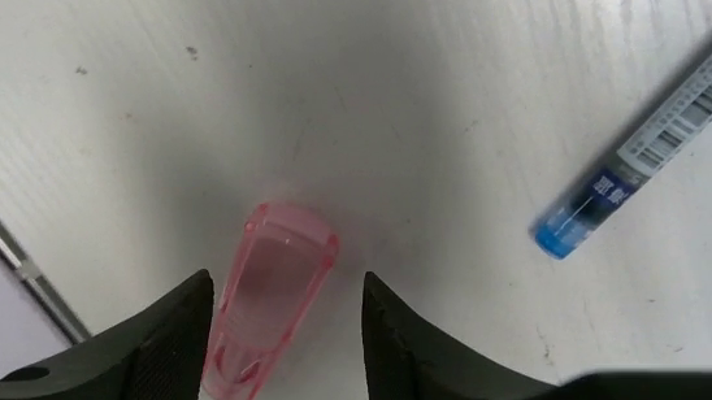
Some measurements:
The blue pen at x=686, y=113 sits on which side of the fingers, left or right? right
